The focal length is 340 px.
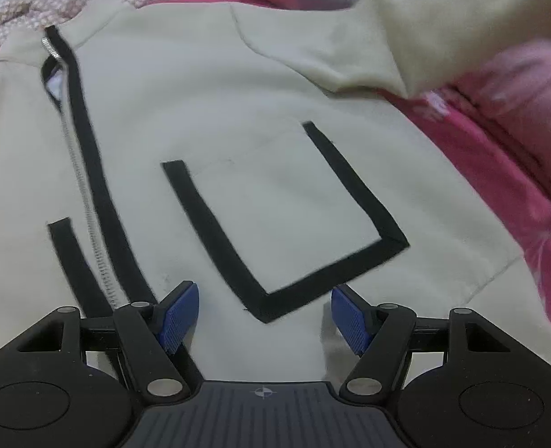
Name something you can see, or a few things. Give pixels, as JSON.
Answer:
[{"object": "jacket sleeve", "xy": [489, 5]}]

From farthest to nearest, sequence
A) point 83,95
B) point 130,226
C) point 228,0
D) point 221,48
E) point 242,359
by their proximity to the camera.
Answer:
1. point 228,0
2. point 221,48
3. point 83,95
4. point 130,226
5. point 242,359

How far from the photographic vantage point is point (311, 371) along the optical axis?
5.82 inches

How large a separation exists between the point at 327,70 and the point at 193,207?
156 millimetres

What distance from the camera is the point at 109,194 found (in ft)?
0.601

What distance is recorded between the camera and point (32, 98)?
0.214 m

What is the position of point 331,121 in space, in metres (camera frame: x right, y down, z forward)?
(0.041, -0.073, 0.233)

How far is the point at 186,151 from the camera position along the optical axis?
0.205 metres

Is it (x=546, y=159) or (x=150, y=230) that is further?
(x=546, y=159)

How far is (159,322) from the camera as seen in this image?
9.4 cm

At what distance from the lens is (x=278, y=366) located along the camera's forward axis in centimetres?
14.7

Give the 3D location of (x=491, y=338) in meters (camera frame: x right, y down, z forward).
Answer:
(0.057, 0.031, 0.072)

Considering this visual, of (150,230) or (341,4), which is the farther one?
(341,4)

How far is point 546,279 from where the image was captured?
209mm

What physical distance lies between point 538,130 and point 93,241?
1.208 feet

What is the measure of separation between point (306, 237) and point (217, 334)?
71mm

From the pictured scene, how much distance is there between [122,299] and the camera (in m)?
0.157

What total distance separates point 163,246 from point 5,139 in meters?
0.165
